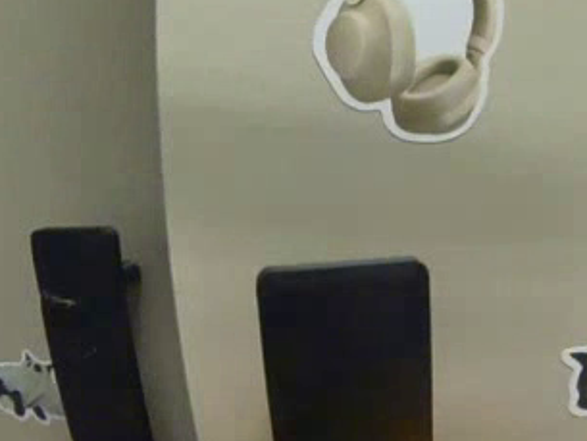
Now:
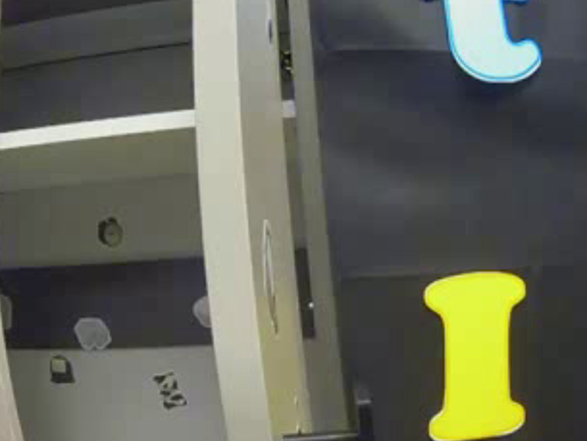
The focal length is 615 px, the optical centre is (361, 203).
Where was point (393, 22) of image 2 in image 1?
out of view
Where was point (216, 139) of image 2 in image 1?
moved
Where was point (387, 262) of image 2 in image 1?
out of view
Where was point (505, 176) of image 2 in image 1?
out of view
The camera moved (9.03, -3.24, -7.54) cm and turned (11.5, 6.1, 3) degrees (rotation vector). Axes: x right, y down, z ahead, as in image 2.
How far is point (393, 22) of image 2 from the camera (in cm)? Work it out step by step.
Same point in image 1: out of view, so can't triangulate
Depth ≈ 31.7 cm
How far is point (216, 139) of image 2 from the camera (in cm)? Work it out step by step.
Same point in image 1: it moved, so can't triangulate
Depth ≈ 6.1 cm
